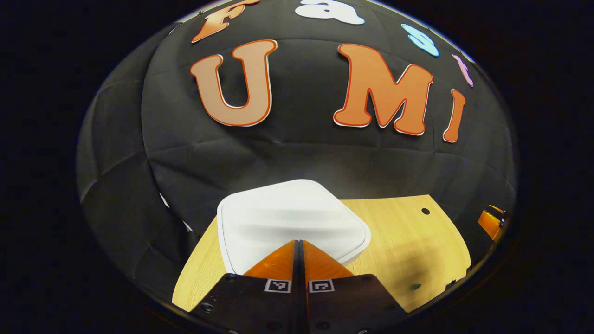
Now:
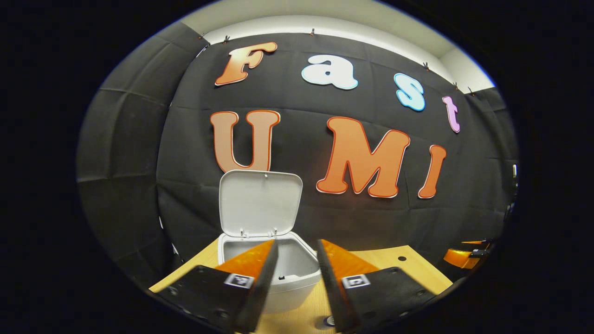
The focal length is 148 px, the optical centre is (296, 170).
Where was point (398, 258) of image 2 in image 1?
[422, 210]
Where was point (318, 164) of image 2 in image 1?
[333, 93]
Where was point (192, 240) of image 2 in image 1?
[202, 210]
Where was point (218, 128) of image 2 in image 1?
[201, 76]
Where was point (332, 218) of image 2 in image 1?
[355, 159]
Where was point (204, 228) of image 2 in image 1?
[210, 193]
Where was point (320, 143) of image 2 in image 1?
[332, 69]
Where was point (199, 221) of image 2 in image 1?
[203, 186]
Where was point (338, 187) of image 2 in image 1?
[360, 119]
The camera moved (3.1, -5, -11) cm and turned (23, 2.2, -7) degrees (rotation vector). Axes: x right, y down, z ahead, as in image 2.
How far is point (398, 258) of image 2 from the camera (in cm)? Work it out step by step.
In image 1: (422, 210)
Lens distortion: too large to triangulate
Depth ≈ 55.3 cm
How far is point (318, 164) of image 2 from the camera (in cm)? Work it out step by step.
In image 1: (333, 93)
Lens distortion: too large to triangulate
Depth ≈ 56.0 cm
